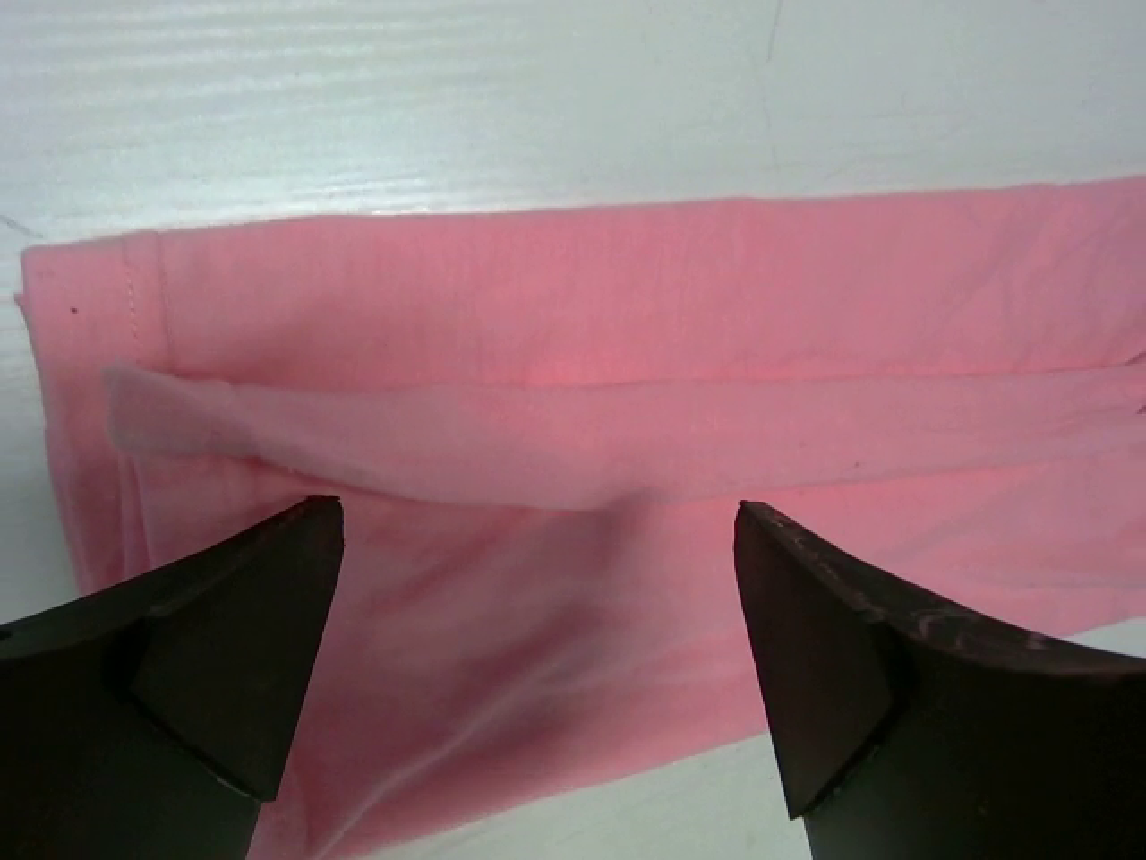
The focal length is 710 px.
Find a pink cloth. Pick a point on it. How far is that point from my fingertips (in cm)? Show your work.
Where the fingertips would meet: pixel (534, 516), depth ≈ 14.9 cm
Pink cloth: pixel (539, 402), depth ≈ 19.0 cm
Forward = object depth − fingertip depth = 19.0 − 14.9 = 4.1 cm
Right of the fingertips ≈ 0.0 cm
Down from the fingertips ≈ -2.6 cm
Straight-line distance = √(forward² + right² + down²) = √(4.1² + 0.0² + (-2.6)²) = 4.9 cm
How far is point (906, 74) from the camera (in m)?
0.227
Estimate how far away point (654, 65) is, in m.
0.193
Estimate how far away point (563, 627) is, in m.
0.198
